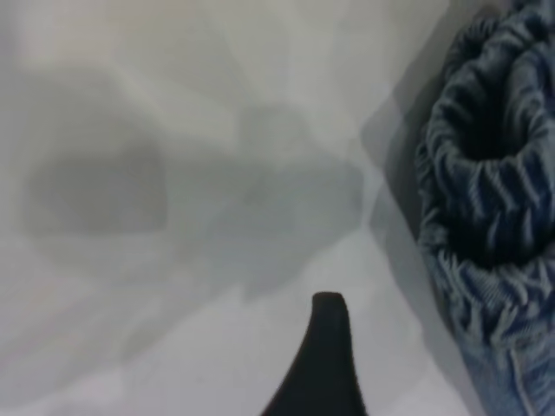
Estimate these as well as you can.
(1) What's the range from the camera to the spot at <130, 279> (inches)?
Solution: 5.4 inches
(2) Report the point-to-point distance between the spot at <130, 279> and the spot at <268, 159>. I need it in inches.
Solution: 1.9 inches
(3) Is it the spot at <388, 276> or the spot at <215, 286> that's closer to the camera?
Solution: The spot at <215, 286>
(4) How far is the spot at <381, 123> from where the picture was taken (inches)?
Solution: 6.7 inches
